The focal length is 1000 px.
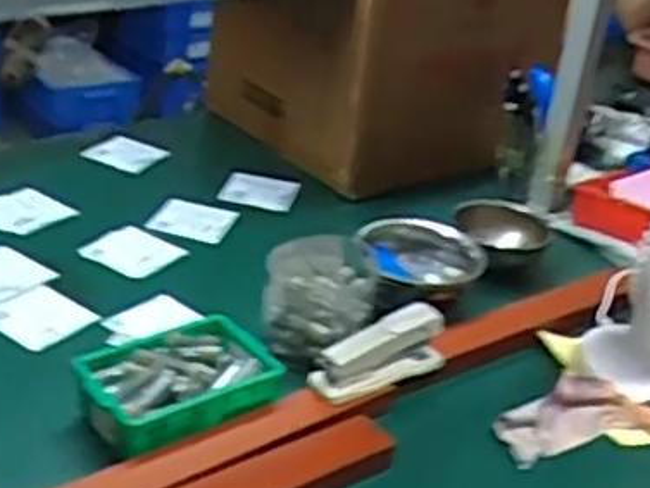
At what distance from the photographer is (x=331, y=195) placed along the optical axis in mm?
1236

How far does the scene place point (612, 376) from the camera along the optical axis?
88.5cm

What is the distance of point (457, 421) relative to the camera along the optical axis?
0.827 metres

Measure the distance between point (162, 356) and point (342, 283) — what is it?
184 mm

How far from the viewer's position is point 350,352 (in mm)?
810

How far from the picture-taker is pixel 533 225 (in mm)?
1124

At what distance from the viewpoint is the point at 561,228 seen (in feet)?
3.779

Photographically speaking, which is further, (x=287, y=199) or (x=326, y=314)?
(x=287, y=199)

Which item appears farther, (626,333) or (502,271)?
(502,271)

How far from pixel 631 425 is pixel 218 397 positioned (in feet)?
1.169

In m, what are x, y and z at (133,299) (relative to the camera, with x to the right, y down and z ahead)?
(-0.195, 0.056, 1.009)

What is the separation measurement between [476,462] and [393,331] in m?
0.125

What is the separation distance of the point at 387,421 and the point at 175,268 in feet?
1.101

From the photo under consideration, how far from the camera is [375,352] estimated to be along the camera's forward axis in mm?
836

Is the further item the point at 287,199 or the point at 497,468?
the point at 287,199

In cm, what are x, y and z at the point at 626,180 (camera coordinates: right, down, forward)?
(33.5, -7.1, 112.6)

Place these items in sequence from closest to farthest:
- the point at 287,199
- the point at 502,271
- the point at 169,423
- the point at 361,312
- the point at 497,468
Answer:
the point at 169,423 < the point at 497,468 < the point at 361,312 < the point at 502,271 < the point at 287,199

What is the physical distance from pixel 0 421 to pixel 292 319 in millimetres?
263

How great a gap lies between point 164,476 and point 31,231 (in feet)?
1.485

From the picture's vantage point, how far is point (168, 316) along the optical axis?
3.244 ft

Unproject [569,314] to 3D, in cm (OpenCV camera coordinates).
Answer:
(23.4, 6.8, 96.6)

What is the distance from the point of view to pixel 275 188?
125.5cm

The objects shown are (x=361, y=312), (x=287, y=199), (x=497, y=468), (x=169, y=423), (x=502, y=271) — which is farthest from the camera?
(x=287, y=199)
